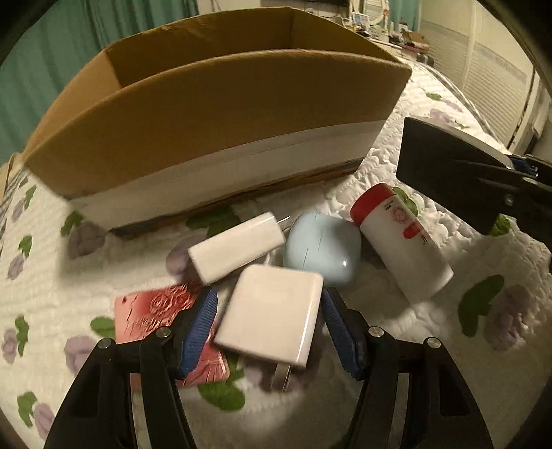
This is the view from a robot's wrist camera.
Operator: How far back from the lens is the pale blue case at column 323, row 250, in centimeters?
Robot: About 12.1 centimetres.
Operator: does the white square adapter at column 273, row 313 sit further than 4.4 centimetres away from the lens
Answer yes or no.
Robot: Yes.
Operator: Estimate how far from the lens the red-capped bottle at column 402, row 242 is. [centimeters]
Robot: About 10.3 centimetres.
Operator: What is the true 3D distance from the point at column 117, row 139 to the pale blue case at column 323, row 250, in centimeters?
Robot: About 12.0 centimetres.
Operator: What is the distance between the pink tin at column 155, row 311 and the red-capped bottle at column 402, row 242, measured point to point, in centimeters?
Robot: About 15.3 centimetres.
Operator: Could you estimate how far the pink tin at column 155, row 311 is from the camera, in centimeters?
Robot: About 11.4 centimetres.
Operator: Give the depth of the point at column 114, row 244 relative to the camera. [centimeters]
Robot: About 13.9 centimetres.
